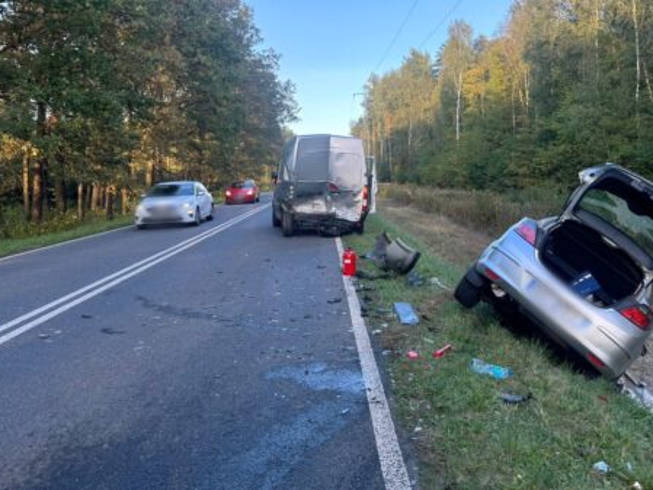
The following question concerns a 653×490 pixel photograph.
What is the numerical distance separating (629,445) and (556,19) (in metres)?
37.2

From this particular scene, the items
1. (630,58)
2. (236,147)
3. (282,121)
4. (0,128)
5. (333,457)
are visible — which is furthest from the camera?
(282,121)

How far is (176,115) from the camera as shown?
31521mm

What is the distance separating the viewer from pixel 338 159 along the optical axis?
1447 centimetres

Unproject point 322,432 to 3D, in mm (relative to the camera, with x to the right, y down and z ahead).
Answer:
(-25, 1162, 3809)

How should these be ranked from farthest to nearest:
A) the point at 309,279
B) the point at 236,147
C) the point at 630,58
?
the point at 236,147, the point at 630,58, the point at 309,279

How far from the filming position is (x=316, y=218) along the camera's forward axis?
1457cm

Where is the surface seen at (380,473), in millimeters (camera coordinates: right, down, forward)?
(287, 1214, 3250)

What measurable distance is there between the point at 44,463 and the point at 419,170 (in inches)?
2428

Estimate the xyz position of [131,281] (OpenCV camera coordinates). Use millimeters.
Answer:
(-2879, 539, 9319)

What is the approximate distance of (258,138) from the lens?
5797cm

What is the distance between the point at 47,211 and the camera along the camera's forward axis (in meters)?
32.7

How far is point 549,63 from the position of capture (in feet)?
114

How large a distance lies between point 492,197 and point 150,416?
2202 cm

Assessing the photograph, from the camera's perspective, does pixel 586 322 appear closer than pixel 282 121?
Yes

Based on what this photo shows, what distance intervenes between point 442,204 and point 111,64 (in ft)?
48.8

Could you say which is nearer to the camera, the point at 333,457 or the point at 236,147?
the point at 333,457

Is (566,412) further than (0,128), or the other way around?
(0,128)

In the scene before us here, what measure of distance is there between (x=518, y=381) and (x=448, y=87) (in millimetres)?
58167

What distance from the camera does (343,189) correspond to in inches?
569

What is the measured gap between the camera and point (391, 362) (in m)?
5.15

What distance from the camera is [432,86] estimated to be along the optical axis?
7311cm

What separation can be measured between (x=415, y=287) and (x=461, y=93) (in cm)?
5058
